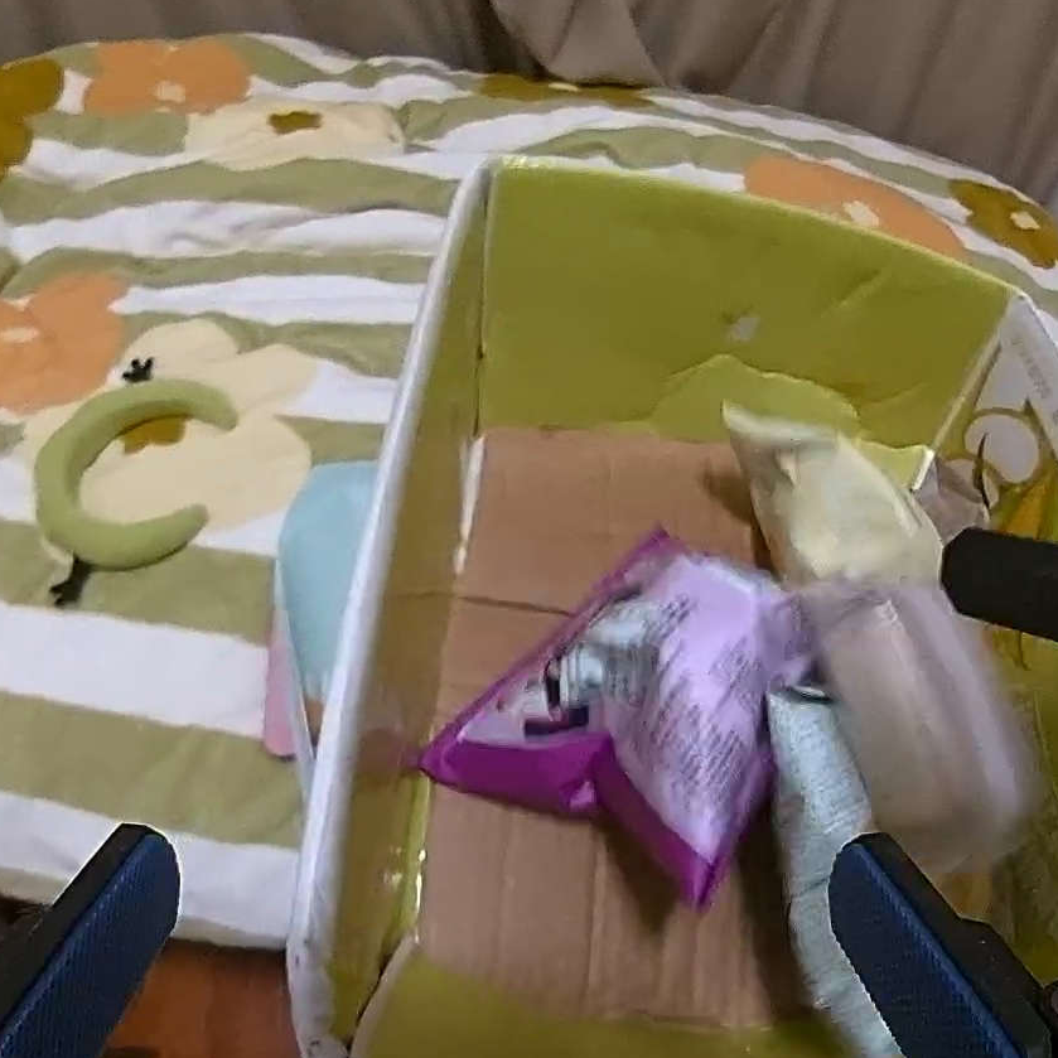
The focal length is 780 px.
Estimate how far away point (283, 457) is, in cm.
58.5
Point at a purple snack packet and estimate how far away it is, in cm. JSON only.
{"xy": [637, 716], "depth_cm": 21.6}
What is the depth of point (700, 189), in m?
0.272
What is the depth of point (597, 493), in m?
0.337
